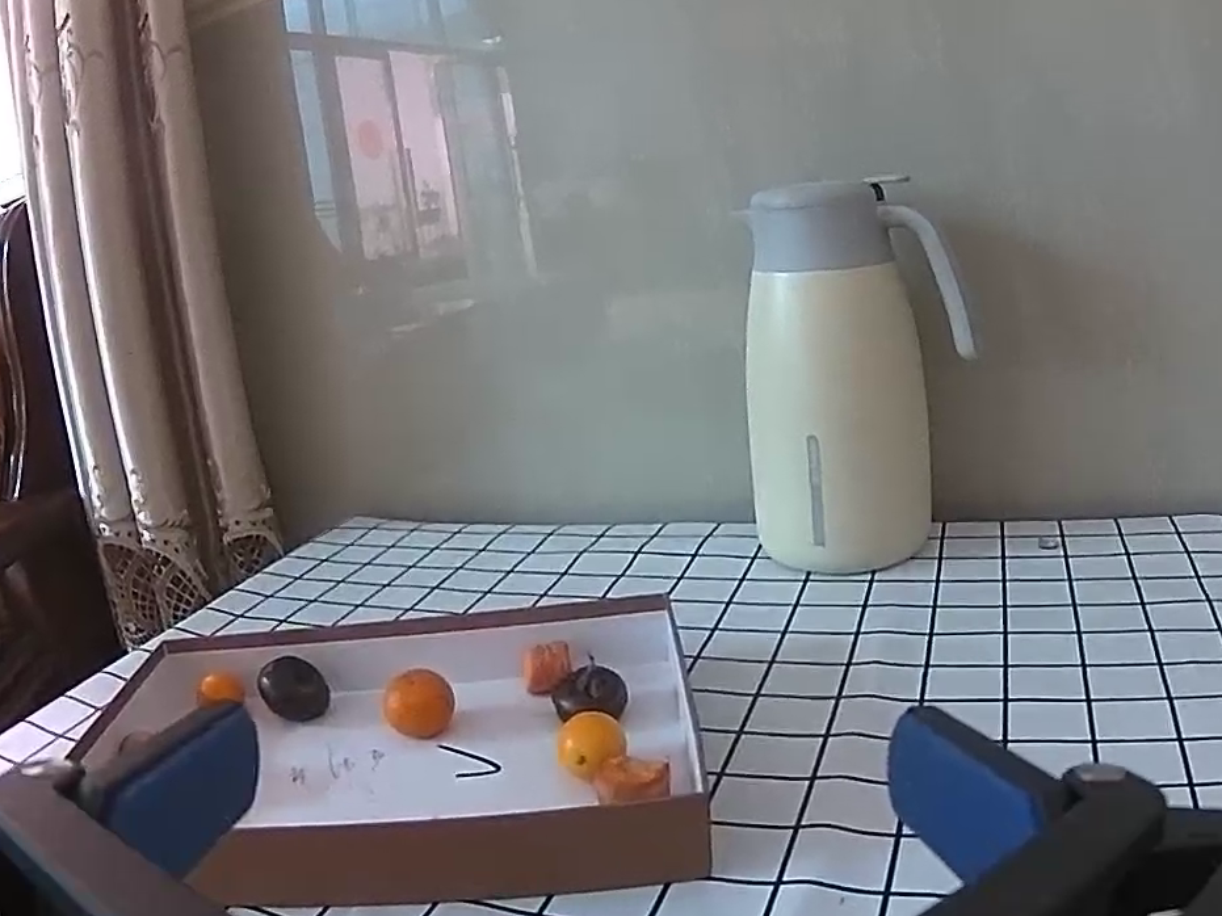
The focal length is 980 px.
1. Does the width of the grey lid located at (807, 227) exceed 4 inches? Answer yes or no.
no
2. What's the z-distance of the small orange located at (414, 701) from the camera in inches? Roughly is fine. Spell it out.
twenty-one inches
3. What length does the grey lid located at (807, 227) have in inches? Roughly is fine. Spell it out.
three inches
